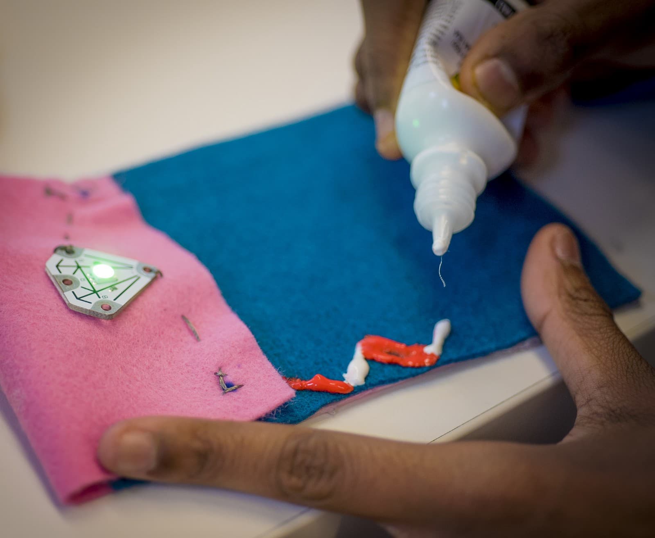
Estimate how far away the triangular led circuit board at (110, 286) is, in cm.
30.0
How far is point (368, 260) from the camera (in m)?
0.34
